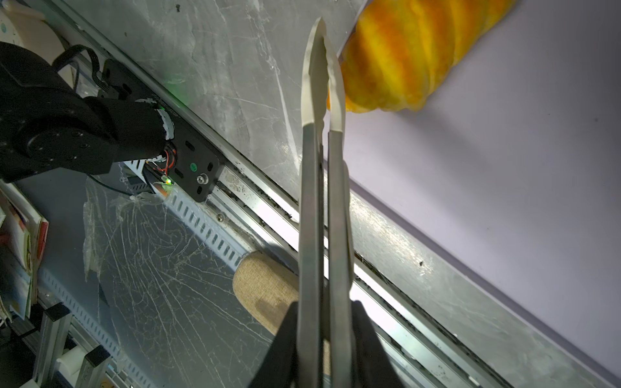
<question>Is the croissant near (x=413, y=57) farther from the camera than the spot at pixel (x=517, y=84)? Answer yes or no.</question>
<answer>No</answer>
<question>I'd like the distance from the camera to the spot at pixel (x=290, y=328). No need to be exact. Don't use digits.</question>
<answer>Seven centimetres</answer>
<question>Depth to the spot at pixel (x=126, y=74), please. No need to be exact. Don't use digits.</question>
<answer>Twenty-seven centimetres</answer>
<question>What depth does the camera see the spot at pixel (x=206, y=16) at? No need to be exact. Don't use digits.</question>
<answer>Twenty-three centimetres</answer>
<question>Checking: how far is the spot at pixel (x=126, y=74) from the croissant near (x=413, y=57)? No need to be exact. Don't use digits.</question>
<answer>Thirty-three centimetres</answer>
